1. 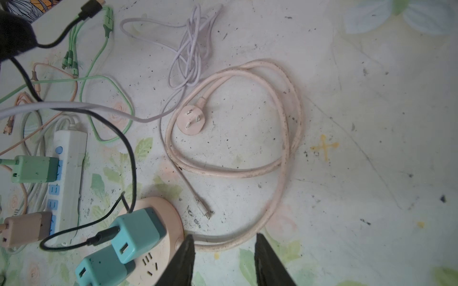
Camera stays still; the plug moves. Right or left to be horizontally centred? right
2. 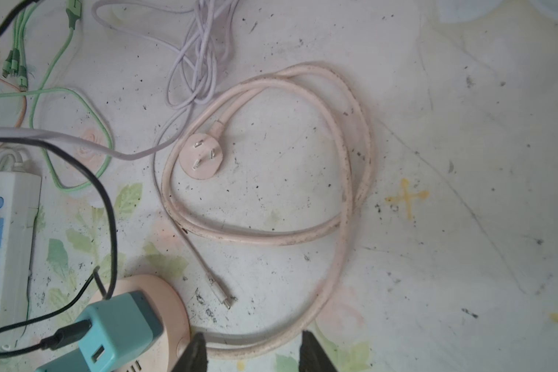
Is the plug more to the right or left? left
